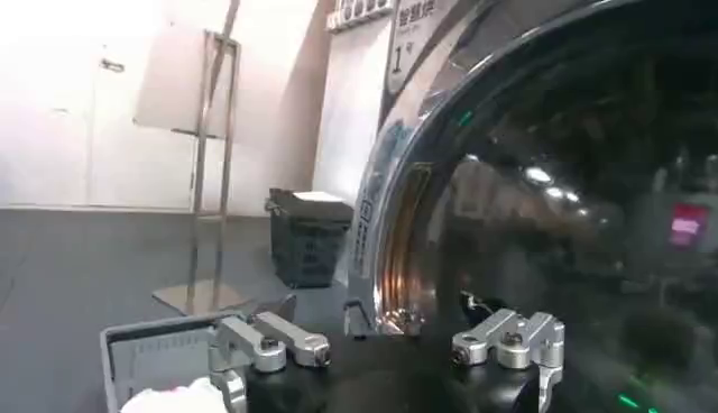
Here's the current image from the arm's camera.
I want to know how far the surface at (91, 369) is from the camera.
Depth: 38.5 in.

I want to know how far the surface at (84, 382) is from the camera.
Depth: 36.5 in.

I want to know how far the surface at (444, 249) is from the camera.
Depth: 17.7 in.

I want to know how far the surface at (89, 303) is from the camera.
Depth: 53.2 in.

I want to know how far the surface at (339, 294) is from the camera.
Depth: 73.4 in.

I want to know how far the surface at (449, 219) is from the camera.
Depth: 17.4 in.

